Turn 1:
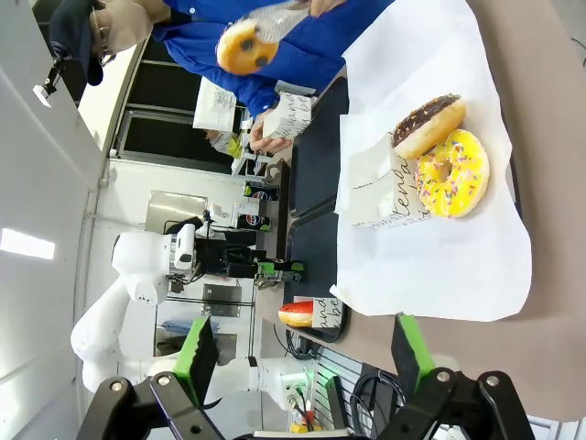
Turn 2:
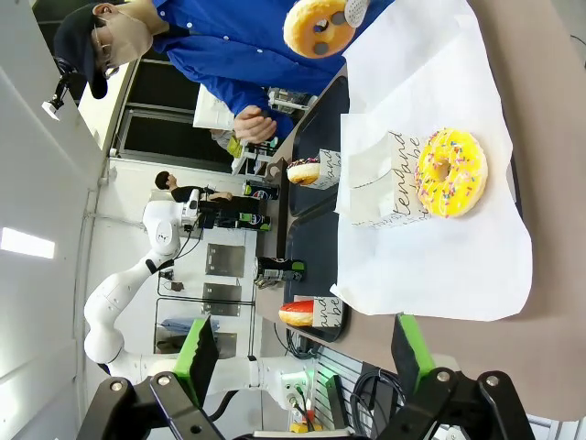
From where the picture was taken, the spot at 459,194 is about 27.2 centimetres away.
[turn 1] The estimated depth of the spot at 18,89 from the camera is 126.1 centimetres.
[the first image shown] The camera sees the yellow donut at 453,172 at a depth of 28.0 centimetres.
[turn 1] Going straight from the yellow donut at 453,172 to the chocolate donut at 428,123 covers 5.1 centimetres.
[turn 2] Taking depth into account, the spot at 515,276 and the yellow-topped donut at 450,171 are 11.4 centimetres apart.
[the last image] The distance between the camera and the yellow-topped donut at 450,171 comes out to 28.4 centimetres.
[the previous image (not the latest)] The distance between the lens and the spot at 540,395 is 19.5 centimetres.
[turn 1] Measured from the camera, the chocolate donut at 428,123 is 28.2 centimetres away.
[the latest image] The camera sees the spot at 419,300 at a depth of 33.4 centimetres.
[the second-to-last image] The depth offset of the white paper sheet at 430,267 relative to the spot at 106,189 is -282.9 centimetres.
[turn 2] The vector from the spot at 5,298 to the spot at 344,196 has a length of 231.0 centimetres.
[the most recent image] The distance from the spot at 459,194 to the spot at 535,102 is 11.6 centimetres.
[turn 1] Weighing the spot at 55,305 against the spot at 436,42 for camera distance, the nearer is the spot at 436,42.
